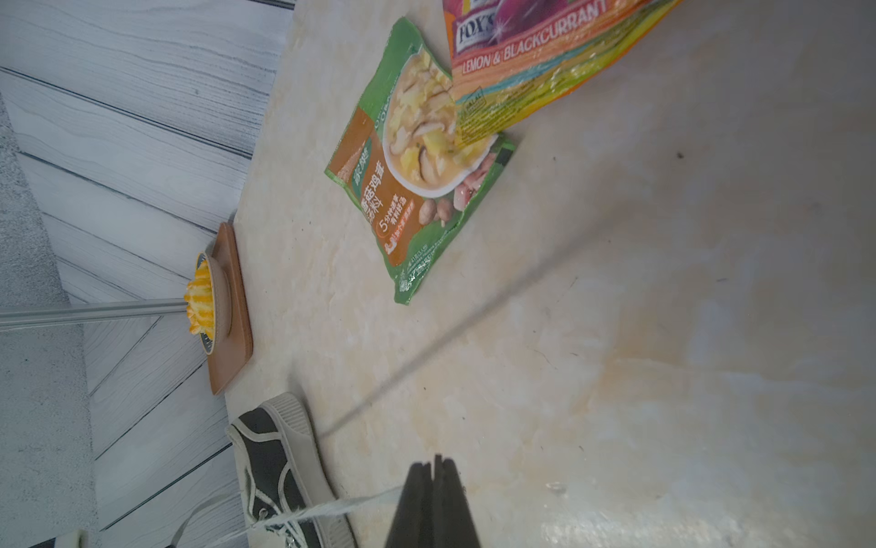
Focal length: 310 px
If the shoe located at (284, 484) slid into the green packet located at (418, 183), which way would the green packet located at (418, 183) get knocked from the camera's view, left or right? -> right
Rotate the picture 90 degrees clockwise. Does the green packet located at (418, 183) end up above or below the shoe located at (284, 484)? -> below
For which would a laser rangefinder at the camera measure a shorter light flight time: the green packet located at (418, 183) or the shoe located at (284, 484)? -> the green packet
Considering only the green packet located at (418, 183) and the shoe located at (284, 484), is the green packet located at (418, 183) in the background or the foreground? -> the foreground
